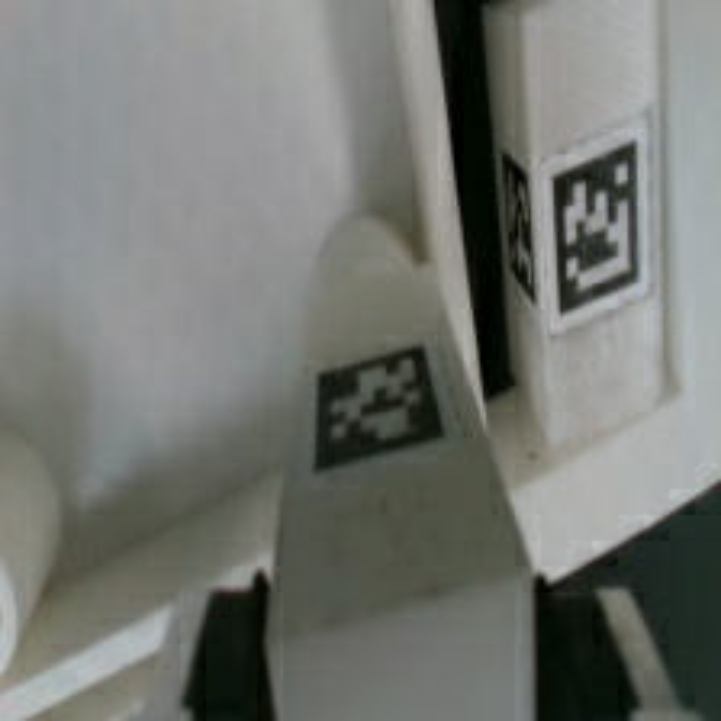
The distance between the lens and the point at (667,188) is 11.9 centimetres.
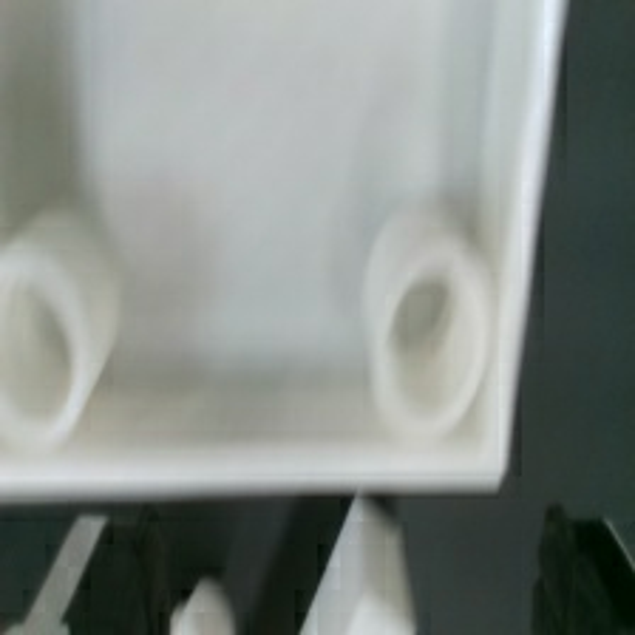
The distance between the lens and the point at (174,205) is 14.6 centimetres.
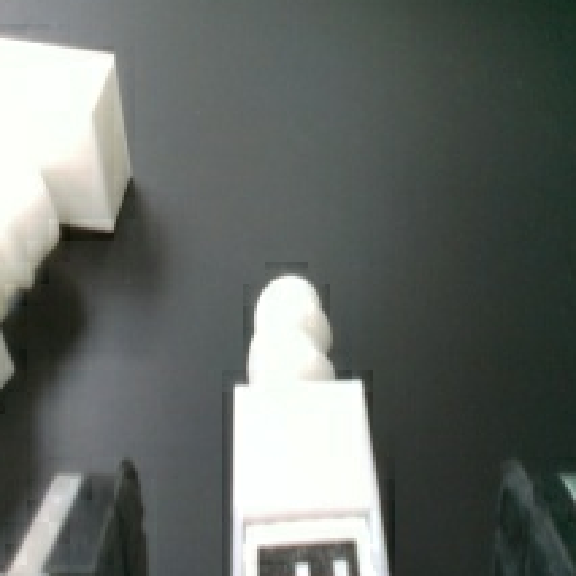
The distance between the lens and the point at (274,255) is 16.0 centimetres.
